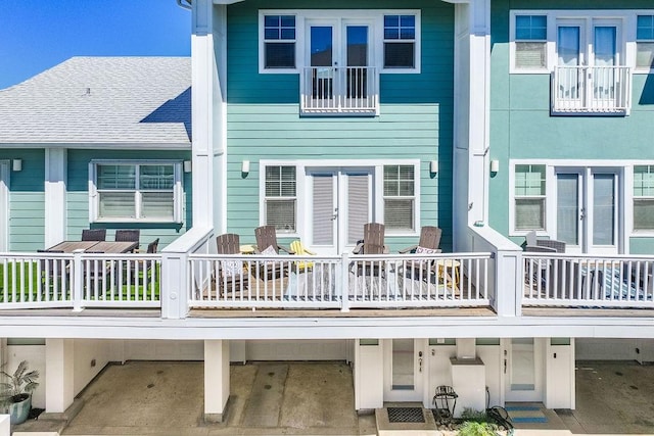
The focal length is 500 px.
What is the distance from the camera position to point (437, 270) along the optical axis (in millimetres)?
7715

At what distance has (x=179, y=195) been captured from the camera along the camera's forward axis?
1007cm

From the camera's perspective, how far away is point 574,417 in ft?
30.8

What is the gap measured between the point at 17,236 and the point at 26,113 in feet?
8.53

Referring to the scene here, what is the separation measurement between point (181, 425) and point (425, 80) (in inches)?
314

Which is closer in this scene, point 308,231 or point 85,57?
point 308,231

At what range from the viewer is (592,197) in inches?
383

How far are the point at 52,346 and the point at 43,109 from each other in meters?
5.03

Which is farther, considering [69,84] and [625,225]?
[69,84]

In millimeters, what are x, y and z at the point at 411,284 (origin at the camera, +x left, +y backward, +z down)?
(-1332, -7891, 1049)

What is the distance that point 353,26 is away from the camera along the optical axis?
32.2 feet

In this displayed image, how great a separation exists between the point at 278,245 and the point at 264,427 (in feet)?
10.9

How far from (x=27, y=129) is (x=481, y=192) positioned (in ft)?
29.5

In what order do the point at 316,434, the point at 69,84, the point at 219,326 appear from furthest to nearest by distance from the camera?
the point at 69,84 → the point at 316,434 → the point at 219,326

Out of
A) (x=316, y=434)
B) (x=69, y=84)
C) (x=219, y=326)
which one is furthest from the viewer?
(x=69, y=84)

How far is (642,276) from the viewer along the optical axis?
8211 millimetres

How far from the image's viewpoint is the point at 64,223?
33.1 feet

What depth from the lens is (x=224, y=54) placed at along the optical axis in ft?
32.2

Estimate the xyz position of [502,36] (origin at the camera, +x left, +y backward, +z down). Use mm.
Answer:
(-3358, -9570, -3485)

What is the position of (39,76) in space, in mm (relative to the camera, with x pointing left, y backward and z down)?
(7167, -12445, -3539)

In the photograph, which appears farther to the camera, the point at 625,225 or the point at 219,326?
the point at 625,225

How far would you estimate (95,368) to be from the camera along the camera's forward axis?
10727 millimetres

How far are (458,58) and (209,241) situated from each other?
591cm
